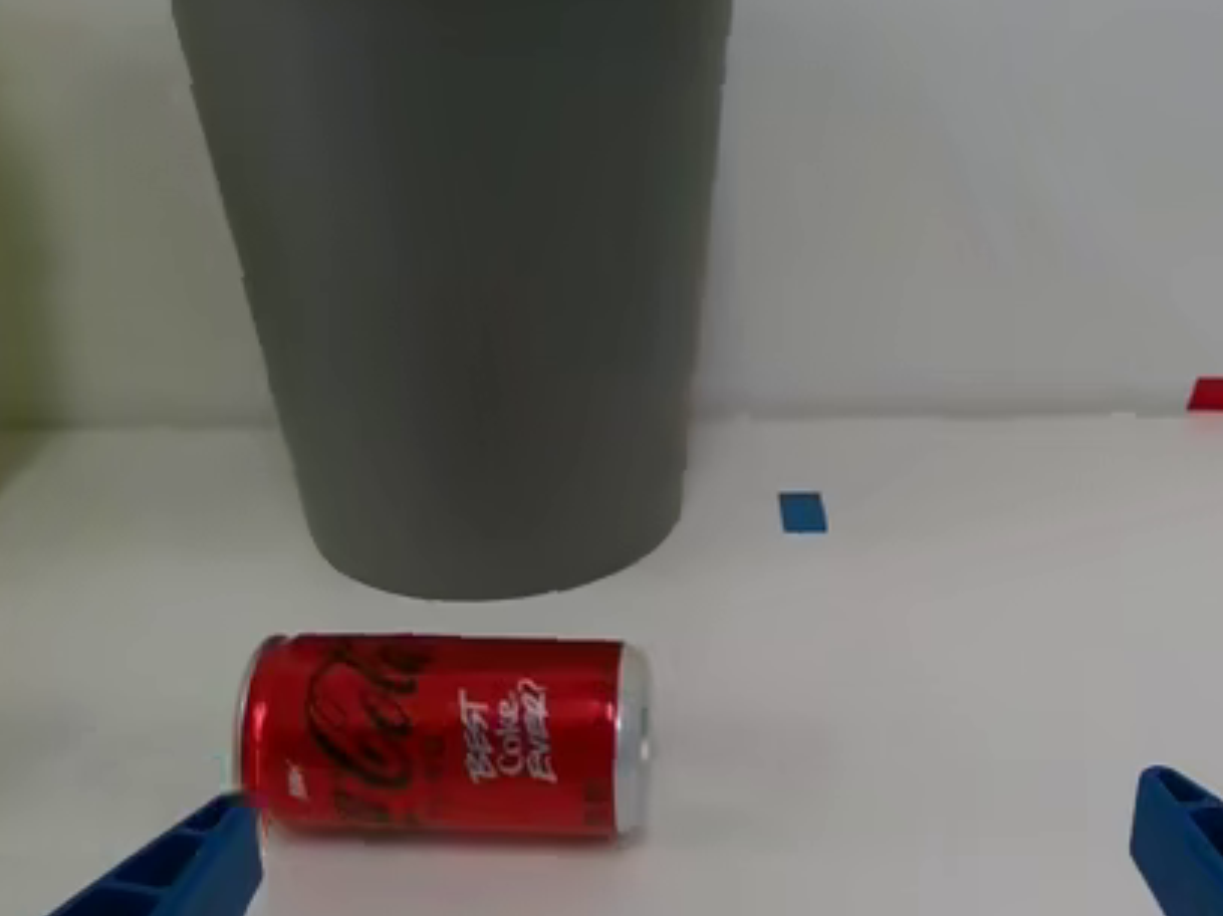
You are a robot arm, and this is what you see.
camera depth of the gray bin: 378 mm
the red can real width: 54 mm
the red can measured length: 106 mm
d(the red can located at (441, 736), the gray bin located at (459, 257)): 156 mm
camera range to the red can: 303 mm
